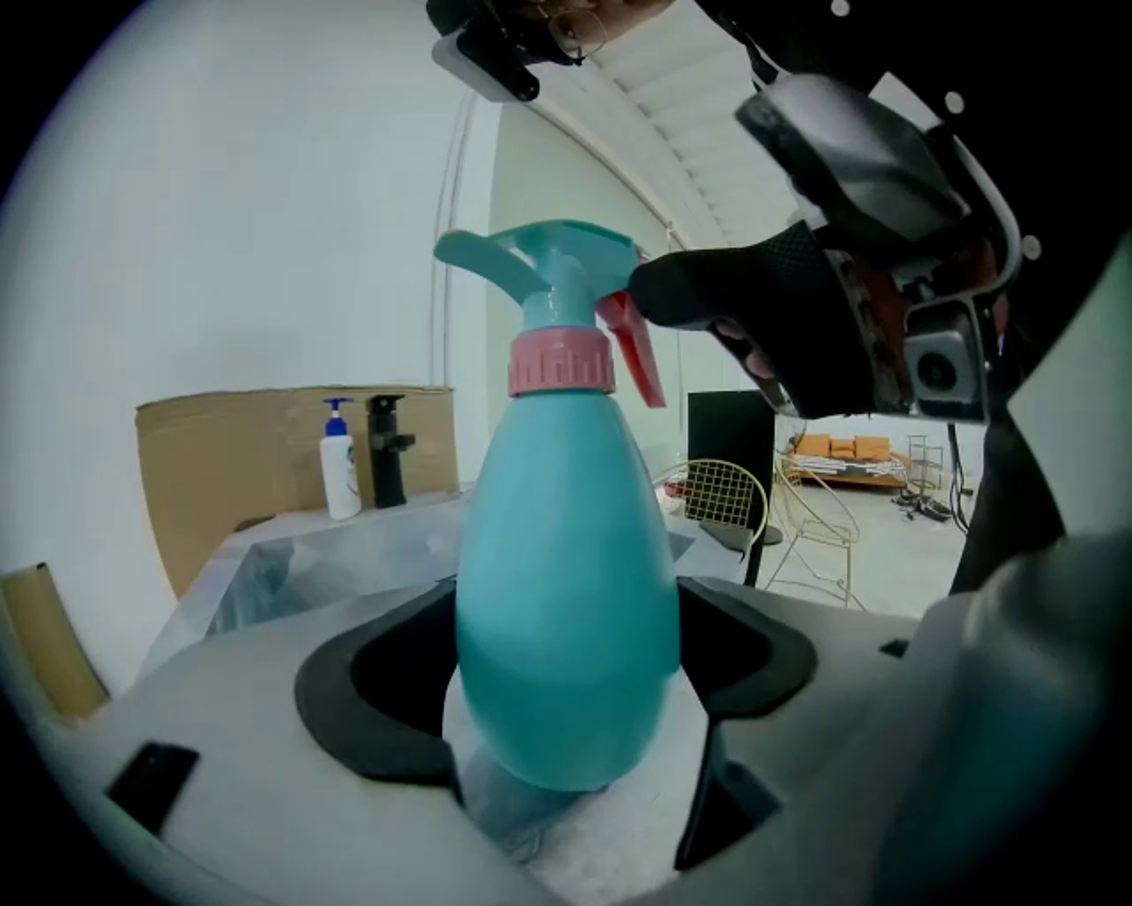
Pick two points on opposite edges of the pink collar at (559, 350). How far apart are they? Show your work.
Physical span: about 1.6 cm
Opposite edges: (559, 327), (561, 389)
Span in the image = sqrt((561 - 559)^2 + (389 - 327)^2) = 62 px
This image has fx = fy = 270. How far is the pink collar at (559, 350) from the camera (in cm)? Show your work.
Depth = focal length * physical span / span in the image = 270 * 1.6 / 62 = 7.0 cm
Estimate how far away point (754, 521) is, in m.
1.070
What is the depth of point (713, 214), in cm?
220.4
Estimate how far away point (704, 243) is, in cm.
239.3
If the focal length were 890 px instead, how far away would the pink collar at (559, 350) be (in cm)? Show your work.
Depth = focal length * physical span / span in the image = 890 * 1.6 / 62 = 23.0 cm
